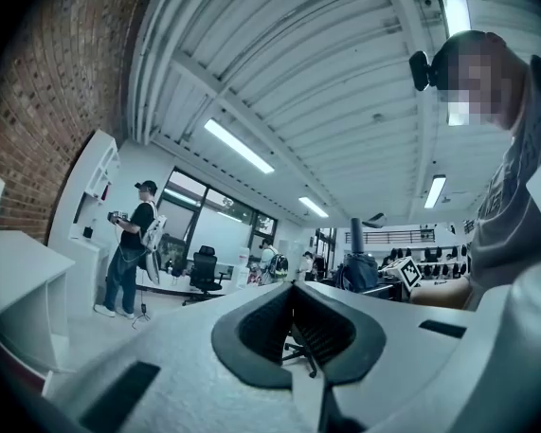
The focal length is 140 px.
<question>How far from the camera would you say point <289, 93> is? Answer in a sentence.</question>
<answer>It's roughly 1.34 m from the lens.</answer>
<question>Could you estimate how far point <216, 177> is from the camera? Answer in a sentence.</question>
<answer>I'd estimate 3.38 m.</answer>
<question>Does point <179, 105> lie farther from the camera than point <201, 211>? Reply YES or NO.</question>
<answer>NO</answer>
